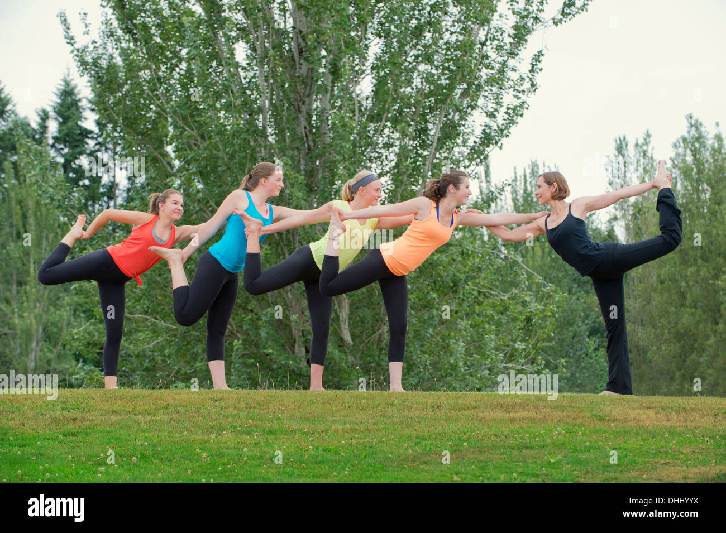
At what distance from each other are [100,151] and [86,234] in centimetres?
3044

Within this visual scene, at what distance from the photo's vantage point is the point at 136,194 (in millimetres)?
17109

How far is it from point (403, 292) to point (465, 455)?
2927mm

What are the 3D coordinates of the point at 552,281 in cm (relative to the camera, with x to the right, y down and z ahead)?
(1025, 78, 3747)

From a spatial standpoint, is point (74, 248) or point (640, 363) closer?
point (74, 248)

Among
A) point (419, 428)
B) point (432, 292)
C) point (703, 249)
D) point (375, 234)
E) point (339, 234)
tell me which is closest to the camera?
point (419, 428)

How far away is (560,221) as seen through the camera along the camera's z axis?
27.7 feet

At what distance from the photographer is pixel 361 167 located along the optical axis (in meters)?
15.9

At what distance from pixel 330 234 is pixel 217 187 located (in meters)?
8.68

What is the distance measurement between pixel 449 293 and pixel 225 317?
8.43m

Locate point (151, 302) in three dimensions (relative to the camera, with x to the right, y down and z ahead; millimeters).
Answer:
(-5127, 867, 16812)

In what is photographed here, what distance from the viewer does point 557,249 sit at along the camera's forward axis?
8.58 meters

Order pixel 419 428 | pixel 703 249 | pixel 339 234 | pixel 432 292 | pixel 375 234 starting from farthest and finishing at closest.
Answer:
pixel 703 249
pixel 432 292
pixel 375 234
pixel 339 234
pixel 419 428

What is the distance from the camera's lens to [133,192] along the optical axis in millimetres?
17703

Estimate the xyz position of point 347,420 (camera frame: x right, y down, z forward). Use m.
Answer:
(-0.16, 1.59, 7.17)

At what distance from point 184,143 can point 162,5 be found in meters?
4.61

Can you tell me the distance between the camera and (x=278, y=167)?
8820 mm

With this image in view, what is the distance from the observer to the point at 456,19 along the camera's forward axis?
677 inches

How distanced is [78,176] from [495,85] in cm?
2773

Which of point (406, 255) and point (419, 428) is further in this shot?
point (406, 255)

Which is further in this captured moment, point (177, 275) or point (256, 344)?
point (256, 344)

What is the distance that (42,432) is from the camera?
271 inches

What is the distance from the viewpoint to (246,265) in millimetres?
8406
